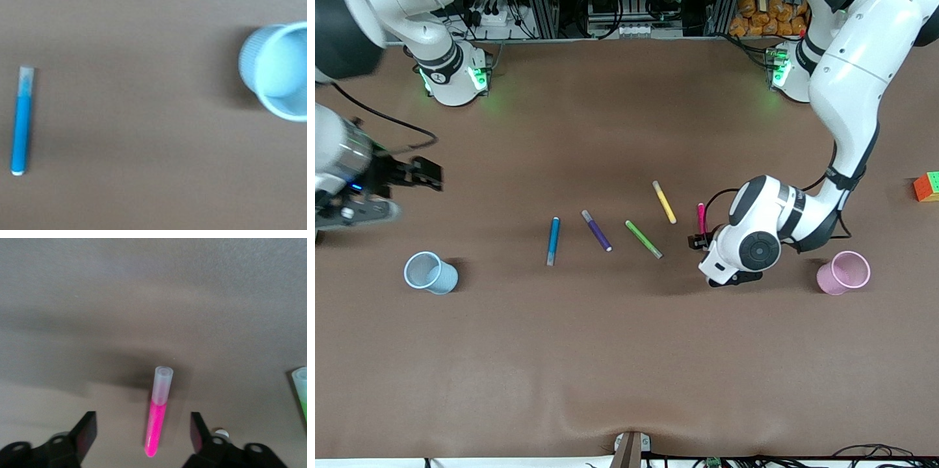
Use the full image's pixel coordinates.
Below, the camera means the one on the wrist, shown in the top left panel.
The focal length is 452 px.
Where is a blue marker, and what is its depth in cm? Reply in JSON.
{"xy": [21, 121], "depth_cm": 52.4}
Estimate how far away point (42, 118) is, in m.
0.532
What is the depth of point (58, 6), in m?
0.493
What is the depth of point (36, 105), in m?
0.528
